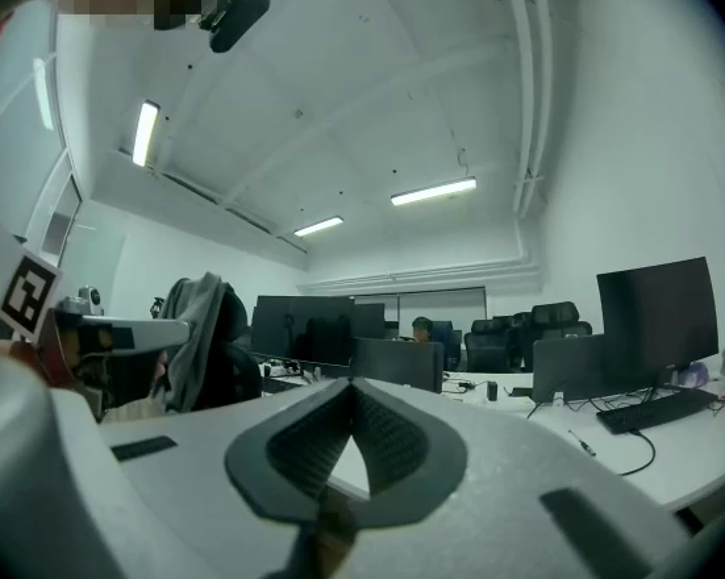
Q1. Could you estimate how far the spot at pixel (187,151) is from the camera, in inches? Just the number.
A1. 81.5

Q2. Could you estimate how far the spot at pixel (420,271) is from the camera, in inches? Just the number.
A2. 138.0

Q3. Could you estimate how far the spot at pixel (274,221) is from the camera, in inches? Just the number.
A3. 178.5

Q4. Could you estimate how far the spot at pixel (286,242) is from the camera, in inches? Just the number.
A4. 201.4

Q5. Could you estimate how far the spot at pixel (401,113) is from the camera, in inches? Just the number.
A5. 72.9

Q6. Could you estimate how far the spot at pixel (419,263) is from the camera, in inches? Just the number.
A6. 154.4

